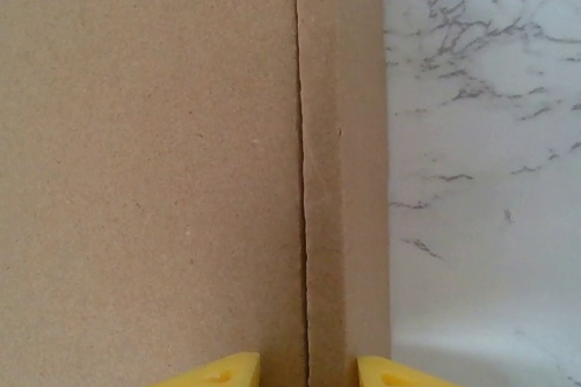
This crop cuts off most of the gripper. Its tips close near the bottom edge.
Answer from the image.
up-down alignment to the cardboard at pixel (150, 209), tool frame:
Up 2 cm.
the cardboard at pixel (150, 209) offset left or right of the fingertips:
Left 4 cm.
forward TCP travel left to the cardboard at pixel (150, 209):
4 cm.
